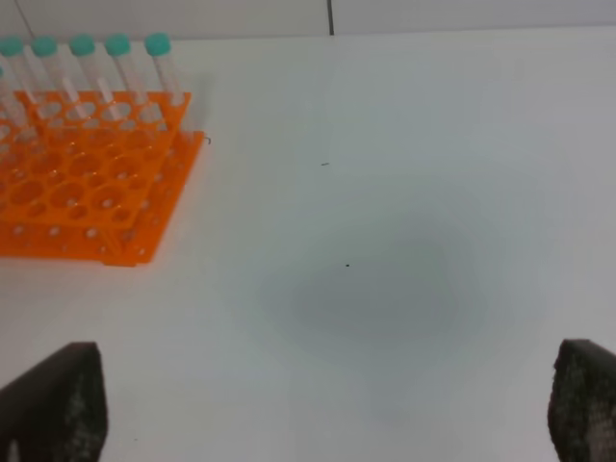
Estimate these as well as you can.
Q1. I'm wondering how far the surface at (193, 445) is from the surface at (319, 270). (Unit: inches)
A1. 6.4 in.

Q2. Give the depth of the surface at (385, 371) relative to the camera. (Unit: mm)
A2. 409 mm.

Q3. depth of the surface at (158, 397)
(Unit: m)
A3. 0.412 m.

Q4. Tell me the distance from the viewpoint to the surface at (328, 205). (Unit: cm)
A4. 52.0 cm.

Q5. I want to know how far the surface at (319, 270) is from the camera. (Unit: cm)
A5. 47.3 cm.

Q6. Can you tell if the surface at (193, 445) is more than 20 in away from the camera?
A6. No.

